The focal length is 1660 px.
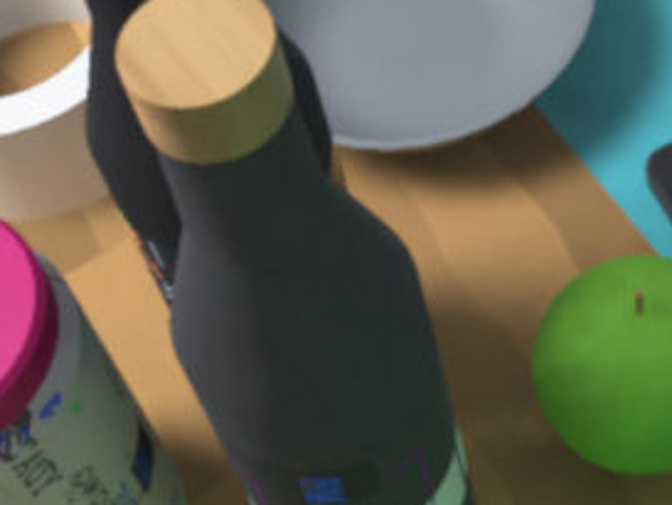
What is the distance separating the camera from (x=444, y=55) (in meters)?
0.597

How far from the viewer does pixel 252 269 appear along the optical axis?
0.347 m

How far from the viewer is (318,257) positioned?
0.351 m

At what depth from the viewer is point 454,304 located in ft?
1.784

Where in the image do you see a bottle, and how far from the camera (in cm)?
(301, 323), 35.7 cm
